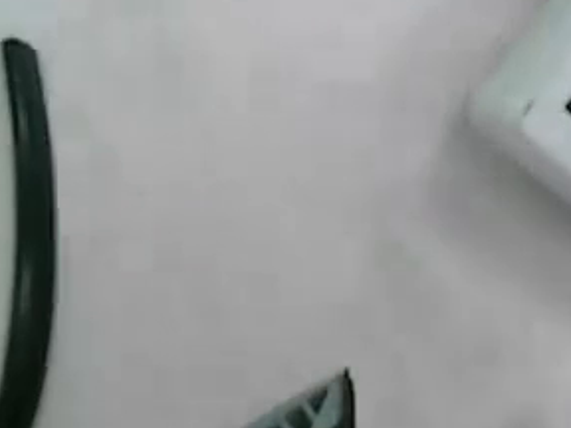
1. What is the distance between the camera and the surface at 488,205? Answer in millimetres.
about 129 mm
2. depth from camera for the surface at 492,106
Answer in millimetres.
about 113 mm
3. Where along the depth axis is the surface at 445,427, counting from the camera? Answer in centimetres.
about 13.5 cm
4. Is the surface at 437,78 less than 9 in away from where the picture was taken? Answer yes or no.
yes
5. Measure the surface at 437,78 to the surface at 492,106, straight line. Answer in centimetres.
about 1.5 cm
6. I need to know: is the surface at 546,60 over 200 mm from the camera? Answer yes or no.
no
